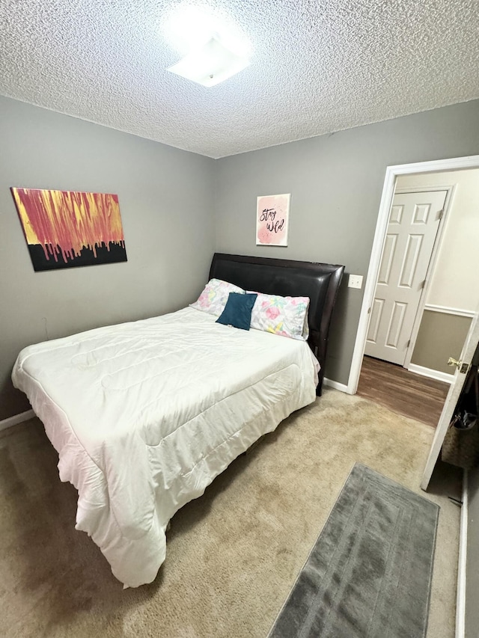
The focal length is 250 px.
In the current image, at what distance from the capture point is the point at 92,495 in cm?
104

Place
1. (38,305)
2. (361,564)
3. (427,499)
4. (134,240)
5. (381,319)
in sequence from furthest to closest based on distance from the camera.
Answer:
(381,319), (134,240), (38,305), (427,499), (361,564)

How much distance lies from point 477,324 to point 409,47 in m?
1.39

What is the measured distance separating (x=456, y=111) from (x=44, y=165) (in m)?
2.97

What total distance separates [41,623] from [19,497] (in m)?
0.77

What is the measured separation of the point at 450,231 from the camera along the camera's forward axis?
2725 mm

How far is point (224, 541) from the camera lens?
4.37 feet

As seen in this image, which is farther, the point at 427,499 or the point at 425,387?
the point at 425,387

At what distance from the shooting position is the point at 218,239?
3324 millimetres

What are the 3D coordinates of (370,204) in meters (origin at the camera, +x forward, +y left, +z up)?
(2.15, -1.11, 0.98)

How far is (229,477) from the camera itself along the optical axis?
1.70 m

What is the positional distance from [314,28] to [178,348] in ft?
6.35

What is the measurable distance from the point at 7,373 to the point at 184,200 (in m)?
2.36

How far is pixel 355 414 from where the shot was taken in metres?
2.29

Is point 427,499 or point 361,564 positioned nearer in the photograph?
point 361,564

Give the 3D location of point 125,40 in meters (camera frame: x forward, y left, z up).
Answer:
(1.21, 0.55, 1.33)

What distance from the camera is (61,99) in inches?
69.2

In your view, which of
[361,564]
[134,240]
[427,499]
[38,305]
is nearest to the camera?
[361,564]

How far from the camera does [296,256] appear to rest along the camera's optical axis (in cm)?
266

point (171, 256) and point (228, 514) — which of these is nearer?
point (228, 514)

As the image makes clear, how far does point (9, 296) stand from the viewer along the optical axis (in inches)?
77.3

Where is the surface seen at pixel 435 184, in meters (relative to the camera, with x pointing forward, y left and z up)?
(2.70, -2.10, 1.44)

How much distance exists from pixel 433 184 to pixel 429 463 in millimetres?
2766
